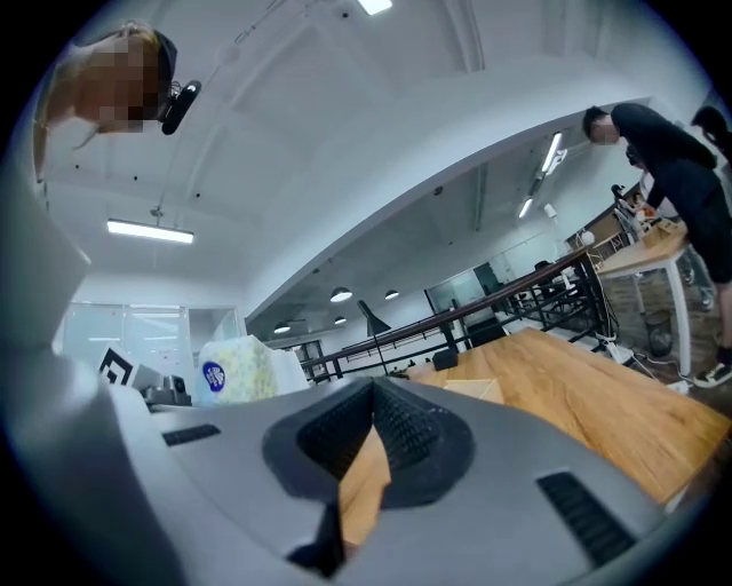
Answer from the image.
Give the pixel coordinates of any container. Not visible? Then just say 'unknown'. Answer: (472,387)
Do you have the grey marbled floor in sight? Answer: no
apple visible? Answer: no
